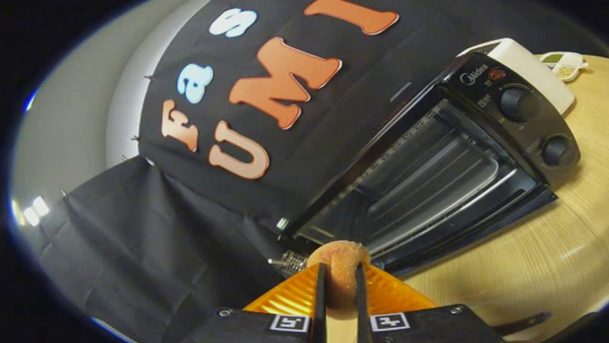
(1) Give the depth of the surface at column 488, row 271 relative to the camera. [centimetres] Roughly is fine.
Solution: about 14 cm
(2) how far away is the surface at column 212, row 100 from the camera in this shot
[centimetres] Roughly is fine.
Solution: about 79 cm
(3) Which is nearer to the camera, would you say: the surface at column 167, row 186 or the surface at column 455, row 276?
Solution: the surface at column 455, row 276
(4) What's the depth of the surface at column 232, row 260 in this frame in centimetres? Roughly is fine.
Solution: about 109 cm
